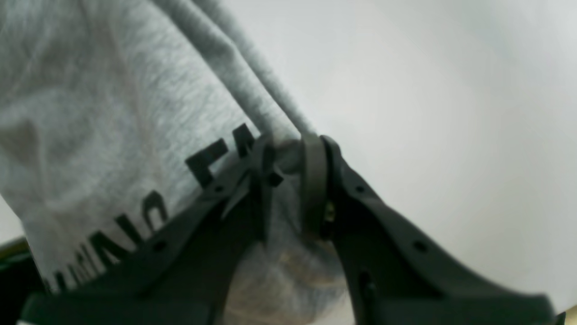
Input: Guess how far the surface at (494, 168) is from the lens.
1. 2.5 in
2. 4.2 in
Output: 2
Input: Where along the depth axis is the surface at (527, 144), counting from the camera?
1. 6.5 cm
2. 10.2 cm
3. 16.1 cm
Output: 2
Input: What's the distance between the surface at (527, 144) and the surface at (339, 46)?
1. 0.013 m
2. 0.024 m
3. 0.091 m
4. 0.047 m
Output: 3
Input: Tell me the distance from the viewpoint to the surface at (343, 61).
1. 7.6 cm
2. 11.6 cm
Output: 2
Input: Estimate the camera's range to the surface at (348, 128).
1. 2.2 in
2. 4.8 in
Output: 2
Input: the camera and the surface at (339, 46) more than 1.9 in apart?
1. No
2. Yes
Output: 2
